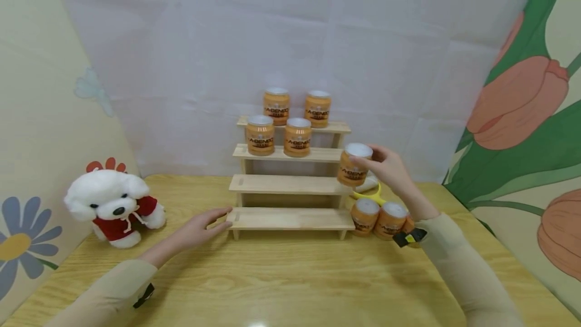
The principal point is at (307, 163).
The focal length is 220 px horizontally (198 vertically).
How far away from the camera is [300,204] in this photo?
0.661 metres

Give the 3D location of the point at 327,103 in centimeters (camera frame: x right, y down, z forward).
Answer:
(5.0, -16.6, 55.0)

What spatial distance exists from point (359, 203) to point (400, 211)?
97mm

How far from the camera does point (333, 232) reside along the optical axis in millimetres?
571

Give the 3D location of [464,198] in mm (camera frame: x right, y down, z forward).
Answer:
(502, 120, 710)

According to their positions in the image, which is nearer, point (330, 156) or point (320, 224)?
point (320, 224)

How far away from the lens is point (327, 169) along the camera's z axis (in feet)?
2.462

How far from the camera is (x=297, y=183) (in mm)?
547

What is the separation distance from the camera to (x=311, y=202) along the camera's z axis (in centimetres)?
66.6

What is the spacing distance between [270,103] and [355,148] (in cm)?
24.1

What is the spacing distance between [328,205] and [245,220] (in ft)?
0.842

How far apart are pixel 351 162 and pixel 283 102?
23.7 centimetres

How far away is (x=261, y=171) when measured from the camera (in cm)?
72.4

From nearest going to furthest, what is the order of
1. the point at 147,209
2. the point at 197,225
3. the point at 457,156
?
1. the point at 197,225
2. the point at 147,209
3. the point at 457,156

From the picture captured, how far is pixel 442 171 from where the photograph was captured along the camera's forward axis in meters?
0.785

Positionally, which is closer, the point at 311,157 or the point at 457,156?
the point at 311,157

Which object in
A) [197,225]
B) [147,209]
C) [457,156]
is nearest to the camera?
[197,225]

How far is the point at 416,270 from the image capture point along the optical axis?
1.624ft

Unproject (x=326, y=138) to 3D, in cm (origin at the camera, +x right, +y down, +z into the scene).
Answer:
(5.8, -8.5, 67.6)

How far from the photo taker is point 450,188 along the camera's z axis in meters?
0.773

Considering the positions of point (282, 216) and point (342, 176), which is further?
point (282, 216)

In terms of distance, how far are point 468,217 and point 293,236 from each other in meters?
0.528

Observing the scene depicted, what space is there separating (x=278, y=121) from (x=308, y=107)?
3.43 inches
